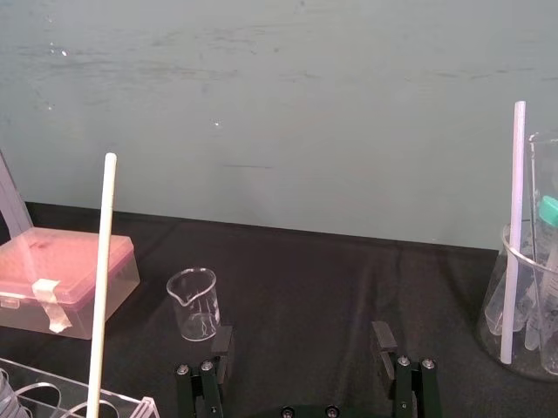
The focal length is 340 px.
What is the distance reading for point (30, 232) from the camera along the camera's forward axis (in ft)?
1.11

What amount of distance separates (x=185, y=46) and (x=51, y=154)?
46.3 centimetres

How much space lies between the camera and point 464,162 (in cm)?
61.7

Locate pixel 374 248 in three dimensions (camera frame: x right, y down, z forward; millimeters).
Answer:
(107, 40, 399)

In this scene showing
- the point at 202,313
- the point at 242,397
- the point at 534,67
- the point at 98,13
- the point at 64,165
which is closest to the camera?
the point at 242,397

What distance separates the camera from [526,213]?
242 millimetres

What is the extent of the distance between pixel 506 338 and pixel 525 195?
10.7cm

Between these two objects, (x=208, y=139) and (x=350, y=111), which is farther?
(x=208, y=139)

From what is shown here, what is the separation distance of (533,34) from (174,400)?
0.66m

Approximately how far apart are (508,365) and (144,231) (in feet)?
1.35

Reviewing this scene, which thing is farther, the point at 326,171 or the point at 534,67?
the point at 326,171

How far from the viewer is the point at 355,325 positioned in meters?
0.30

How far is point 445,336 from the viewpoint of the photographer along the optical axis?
11.28 inches

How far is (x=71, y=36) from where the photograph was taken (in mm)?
677

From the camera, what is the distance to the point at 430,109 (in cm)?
58.9

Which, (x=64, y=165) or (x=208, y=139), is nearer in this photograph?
(x=208, y=139)

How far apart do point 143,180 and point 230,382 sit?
25.90 inches

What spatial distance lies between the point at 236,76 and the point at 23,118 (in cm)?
54.8

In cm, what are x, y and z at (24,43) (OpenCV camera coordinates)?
(-53.5, -35.5, 70.8)

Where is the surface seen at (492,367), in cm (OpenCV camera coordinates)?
(16.1, 11.7, 26.0)

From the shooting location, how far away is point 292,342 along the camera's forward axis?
11.22 inches

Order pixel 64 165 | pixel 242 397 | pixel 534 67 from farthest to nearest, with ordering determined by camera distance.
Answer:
1. pixel 64 165
2. pixel 534 67
3. pixel 242 397

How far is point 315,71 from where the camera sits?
605 mm
